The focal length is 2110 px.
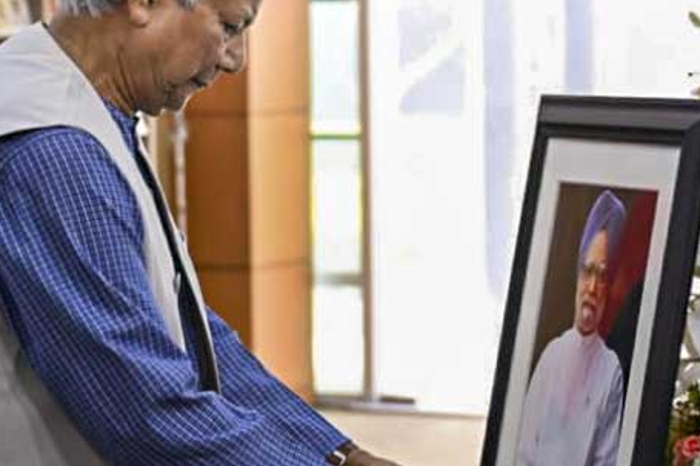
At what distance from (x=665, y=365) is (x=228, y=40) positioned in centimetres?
61

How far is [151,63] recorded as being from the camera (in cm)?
233

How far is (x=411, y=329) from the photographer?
10256mm

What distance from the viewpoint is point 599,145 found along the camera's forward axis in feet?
7.61

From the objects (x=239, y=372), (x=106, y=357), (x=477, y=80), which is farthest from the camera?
(x=477, y=80)

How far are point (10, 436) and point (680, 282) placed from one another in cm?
72

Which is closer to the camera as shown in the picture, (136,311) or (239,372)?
(136,311)

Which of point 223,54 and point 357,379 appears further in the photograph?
point 357,379

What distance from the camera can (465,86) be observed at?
394 inches

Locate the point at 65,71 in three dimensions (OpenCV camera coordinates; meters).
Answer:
(-0.30, -0.17, 2.27)

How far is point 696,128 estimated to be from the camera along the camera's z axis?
7.01 ft

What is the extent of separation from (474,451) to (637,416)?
6.83m

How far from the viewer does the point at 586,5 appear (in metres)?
9.69

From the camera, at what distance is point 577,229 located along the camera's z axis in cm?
234

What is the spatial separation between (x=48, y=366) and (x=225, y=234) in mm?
7990

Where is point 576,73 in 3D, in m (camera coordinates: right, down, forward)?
(1.04, -0.74, 9.74)

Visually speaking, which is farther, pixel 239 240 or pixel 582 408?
pixel 239 240

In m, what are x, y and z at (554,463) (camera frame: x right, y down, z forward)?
(0.22, 0.25, 2.30)

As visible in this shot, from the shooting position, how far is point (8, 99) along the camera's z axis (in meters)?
2.23

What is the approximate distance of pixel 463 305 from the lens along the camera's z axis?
1009 centimetres

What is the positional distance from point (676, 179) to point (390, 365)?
8.18m

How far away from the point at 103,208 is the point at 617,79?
303 inches

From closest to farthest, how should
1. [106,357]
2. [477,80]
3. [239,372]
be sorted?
1. [106,357]
2. [239,372]
3. [477,80]
